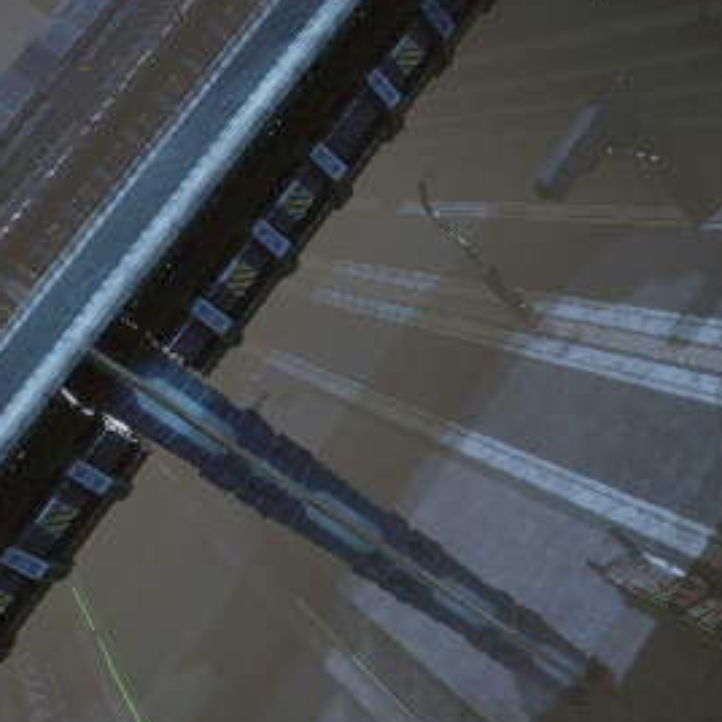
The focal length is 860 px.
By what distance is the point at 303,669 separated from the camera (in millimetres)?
25978

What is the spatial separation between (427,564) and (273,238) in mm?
5933

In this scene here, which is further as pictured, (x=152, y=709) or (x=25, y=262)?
(x=152, y=709)

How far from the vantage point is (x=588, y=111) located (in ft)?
69.1

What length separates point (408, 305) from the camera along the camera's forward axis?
3301 centimetres

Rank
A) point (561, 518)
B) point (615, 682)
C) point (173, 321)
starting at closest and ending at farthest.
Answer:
point (173, 321) → point (615, 682) → point (561, 518)

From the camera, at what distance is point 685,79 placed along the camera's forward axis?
19884mm

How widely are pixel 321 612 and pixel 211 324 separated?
55.8 feet

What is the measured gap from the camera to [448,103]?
94.3 feet

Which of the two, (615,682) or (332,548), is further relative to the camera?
(615,682)

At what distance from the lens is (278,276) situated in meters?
12.8

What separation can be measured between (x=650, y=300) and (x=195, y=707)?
19.9 m

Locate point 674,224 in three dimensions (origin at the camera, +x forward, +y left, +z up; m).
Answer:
(24.20, -9.05, 3.81)

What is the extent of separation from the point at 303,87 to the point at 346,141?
0.90m

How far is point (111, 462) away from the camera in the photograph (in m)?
11.9

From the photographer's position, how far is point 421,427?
27311 millimetres

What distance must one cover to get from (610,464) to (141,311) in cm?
1282

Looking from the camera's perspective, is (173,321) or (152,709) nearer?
(173,321)

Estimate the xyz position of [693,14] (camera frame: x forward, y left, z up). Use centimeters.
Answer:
(1820, -707, 718)

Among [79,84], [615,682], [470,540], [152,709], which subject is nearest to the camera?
[615,682]

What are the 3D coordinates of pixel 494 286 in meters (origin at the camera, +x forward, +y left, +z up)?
(25.28, -4.01, 2.06)

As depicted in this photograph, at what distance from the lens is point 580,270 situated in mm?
26198

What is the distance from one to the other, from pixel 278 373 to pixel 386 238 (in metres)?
8.01
